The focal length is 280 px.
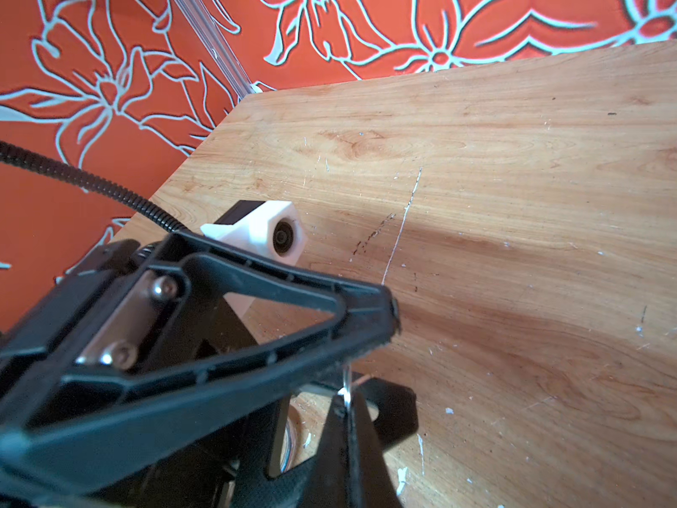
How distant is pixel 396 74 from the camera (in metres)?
0.48

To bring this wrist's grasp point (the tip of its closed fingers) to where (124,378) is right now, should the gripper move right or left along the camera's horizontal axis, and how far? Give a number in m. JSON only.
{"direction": "left", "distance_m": 0.053}

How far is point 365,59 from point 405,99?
0.15 meters

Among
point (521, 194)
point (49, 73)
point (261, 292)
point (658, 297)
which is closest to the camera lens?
point (261, 292)

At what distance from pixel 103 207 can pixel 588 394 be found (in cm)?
75.8

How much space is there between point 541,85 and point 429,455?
357 mm

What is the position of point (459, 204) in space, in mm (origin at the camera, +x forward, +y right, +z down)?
(265, 114, -45)

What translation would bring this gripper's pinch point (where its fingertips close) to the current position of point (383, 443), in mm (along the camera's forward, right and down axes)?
(10, 15, 17)

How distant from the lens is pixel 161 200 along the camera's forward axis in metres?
0.56

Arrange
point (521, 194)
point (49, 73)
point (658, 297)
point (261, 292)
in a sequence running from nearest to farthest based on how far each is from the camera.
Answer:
point (261, 292)
point (658, 297)
point (521, 194)
point (49, 73)

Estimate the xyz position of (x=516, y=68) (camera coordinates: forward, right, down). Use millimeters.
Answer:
(334, 217, -212)

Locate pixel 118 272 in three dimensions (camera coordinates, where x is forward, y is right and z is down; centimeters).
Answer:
(10.1, -7.6, 0.6)

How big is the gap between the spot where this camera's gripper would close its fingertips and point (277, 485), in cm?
4.2

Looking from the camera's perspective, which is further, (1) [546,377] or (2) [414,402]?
(1) [546,377]

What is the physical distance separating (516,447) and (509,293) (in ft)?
0.30

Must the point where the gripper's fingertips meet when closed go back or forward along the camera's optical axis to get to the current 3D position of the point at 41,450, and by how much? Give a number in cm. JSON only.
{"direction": "back", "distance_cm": 3.8}

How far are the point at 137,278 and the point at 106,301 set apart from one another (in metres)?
0.01

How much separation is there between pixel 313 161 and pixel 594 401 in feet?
1.22

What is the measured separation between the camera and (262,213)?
0.16 meters

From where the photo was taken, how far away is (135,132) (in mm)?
590

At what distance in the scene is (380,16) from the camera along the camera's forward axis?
0.42 metres

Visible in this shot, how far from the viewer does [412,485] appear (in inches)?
6.80

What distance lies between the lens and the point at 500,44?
14.35 inches

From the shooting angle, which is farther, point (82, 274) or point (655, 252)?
point (655, 252)

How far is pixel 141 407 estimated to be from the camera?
64 mm

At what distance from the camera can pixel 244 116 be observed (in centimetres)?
62.5

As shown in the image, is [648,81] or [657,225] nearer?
[657,225]
